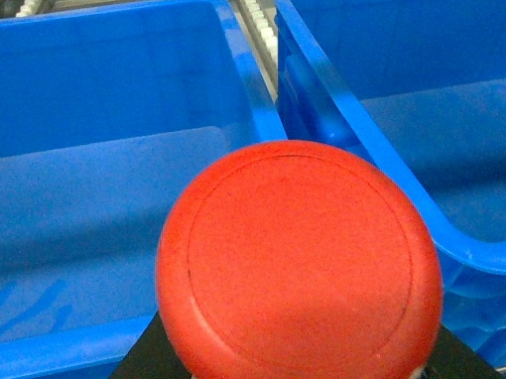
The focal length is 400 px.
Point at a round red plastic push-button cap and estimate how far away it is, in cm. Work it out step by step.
Position in the image: (298, 264)
Endpoints: (157, 259), (437, 259)
Size in pixels = 437 - 157 = 280 px
True size ≈ 4.8 cm
Depth = focal length * true size / size in pixels = 400 * 4.8 / 280 = 6.9 cm
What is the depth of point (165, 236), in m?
0.070
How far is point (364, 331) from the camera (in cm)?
6.2
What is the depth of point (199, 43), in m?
0.400
